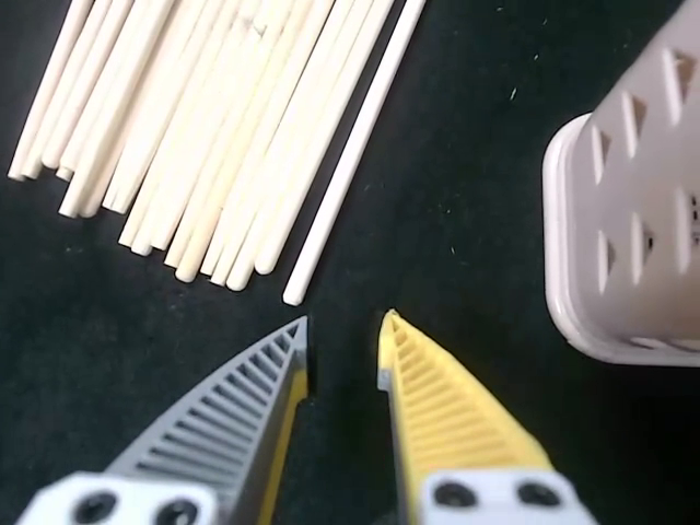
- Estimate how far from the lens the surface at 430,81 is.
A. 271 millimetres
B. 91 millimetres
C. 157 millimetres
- C. 157 millimetres
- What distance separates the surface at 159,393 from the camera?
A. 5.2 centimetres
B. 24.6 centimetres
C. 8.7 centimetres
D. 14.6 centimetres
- D. 14.6 centimetres
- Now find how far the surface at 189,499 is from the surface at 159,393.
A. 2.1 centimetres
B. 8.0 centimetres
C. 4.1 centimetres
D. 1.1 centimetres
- B. 8.0 centimetres
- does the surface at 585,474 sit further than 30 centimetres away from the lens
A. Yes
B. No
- B. No
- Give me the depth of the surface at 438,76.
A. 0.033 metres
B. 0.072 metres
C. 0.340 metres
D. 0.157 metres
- D. 0.157 metres
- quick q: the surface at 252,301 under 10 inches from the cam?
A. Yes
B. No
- A. Yes
